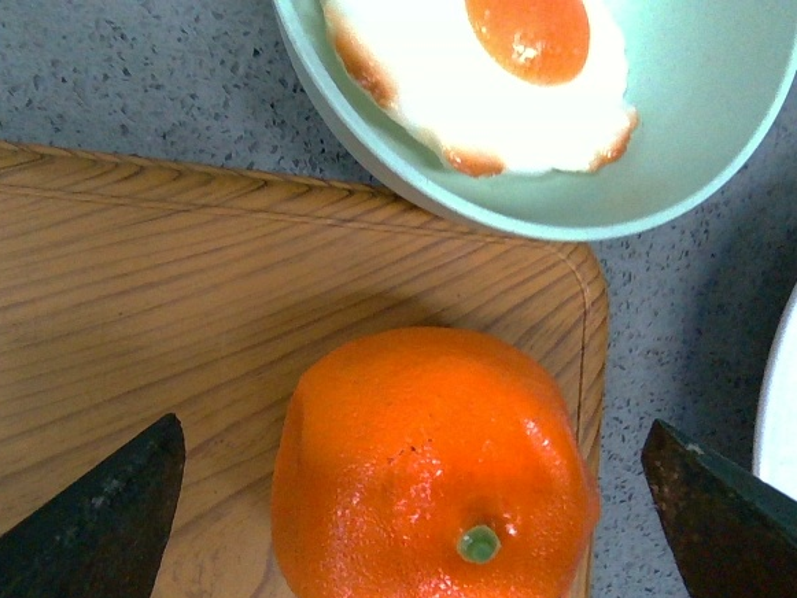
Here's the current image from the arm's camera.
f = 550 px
Along the gripper's pointing direction, the wooden board at pixel (103, 294) lies ahead of the fingertips by 4.4 cm.
Aligning the fingers with the orange at pixel (435, 494), as seen in the wrist camera, takes a vertical move of 0.6 cm down.
Along the camera's viewing axis, the orange at pixel (435, 494) is 9.7 cm out.
